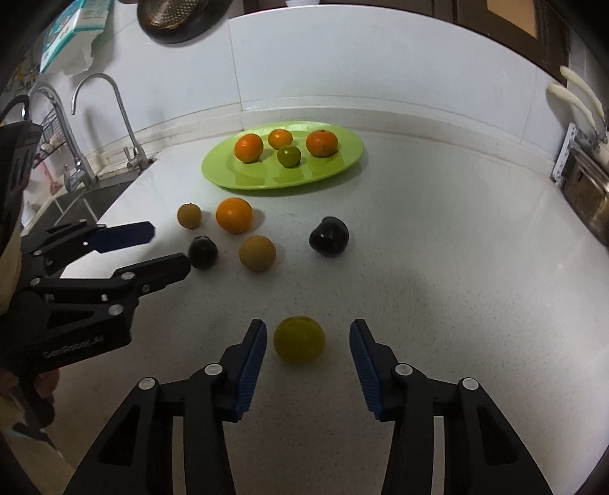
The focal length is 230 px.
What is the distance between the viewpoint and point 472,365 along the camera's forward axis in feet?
0.380

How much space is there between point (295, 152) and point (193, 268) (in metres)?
0.173

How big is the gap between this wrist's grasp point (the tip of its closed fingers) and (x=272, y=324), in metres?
0.031

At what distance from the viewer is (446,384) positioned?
0.066m

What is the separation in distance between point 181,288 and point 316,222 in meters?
0.130

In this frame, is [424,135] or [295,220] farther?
[424,135]

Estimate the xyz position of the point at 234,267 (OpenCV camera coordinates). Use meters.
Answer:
(-0.058, 0.004, 0.181)

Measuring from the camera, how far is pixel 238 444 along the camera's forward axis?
0.323 ft

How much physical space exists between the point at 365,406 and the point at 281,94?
45.1 cm

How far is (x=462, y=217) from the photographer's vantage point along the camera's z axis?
0.206 m

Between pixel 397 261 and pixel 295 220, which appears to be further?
pixel 295 220

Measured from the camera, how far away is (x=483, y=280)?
157mm

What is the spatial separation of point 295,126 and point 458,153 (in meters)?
0.285

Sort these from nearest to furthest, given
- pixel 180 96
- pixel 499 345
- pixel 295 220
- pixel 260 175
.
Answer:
1. pixel 499 345
2. pixel 295 220
3. pixel 260 175
4. pixel 180 96

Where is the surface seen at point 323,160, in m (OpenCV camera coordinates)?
(0.020, -0.124, 0.270)

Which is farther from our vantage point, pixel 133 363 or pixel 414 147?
pixel 414 147

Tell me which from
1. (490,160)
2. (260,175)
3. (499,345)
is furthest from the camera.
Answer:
(490,160)

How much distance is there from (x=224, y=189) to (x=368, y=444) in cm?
28.0

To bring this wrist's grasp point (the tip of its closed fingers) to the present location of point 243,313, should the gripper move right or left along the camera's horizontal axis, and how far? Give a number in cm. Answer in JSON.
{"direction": "left", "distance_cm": 4.5}

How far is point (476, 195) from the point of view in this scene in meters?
0.233

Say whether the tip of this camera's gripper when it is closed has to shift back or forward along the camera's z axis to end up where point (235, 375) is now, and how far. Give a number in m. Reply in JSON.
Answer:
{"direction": "back", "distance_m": 0.058}

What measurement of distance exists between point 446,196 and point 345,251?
0.503ft

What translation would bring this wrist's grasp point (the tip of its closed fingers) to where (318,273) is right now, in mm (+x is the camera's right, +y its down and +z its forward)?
(7, -28, 43)

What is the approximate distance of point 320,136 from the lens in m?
0.262

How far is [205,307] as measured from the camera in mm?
158

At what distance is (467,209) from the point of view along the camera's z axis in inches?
8.46

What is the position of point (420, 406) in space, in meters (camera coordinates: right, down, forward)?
(0.034, 0.044, 0.055)
